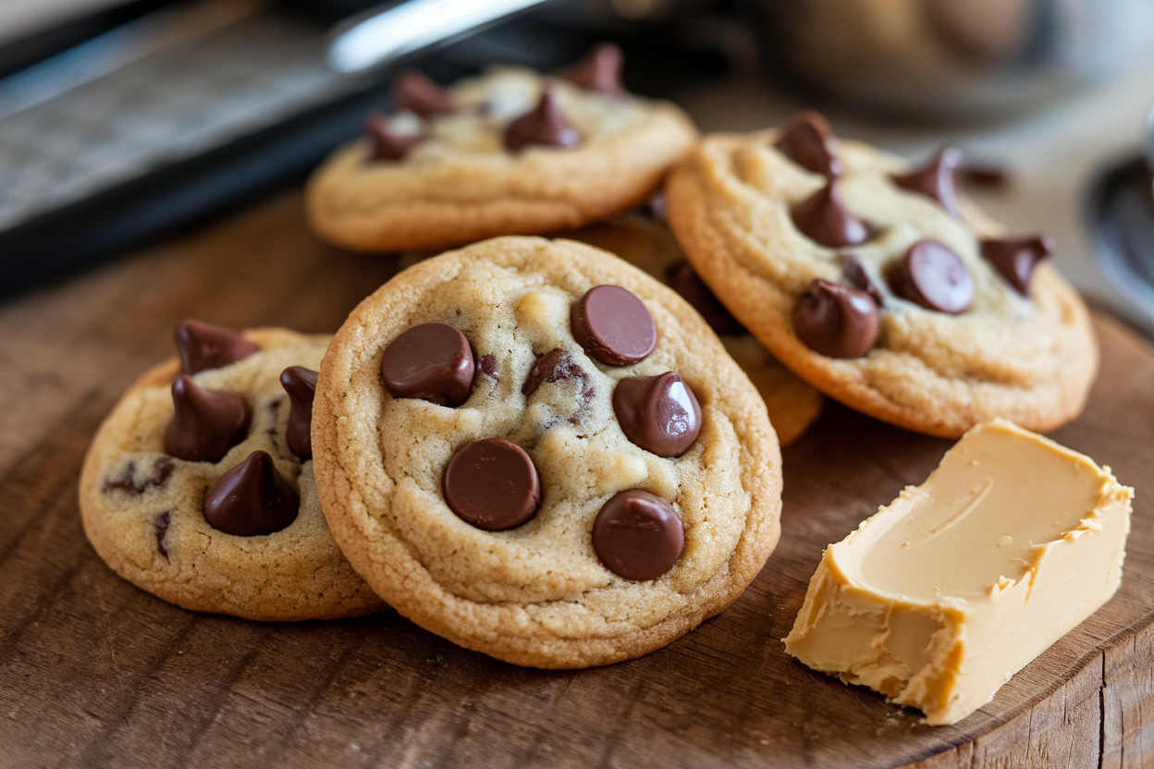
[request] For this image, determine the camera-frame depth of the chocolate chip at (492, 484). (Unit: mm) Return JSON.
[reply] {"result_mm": 210}
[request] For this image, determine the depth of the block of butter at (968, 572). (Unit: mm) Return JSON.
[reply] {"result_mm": 209}
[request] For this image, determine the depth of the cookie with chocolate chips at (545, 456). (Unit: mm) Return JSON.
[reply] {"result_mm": 215}
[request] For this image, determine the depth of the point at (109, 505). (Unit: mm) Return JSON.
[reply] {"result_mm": 228}
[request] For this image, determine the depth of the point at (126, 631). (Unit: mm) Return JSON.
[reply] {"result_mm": 219}
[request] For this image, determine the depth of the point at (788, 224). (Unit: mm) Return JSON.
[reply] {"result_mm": 254}
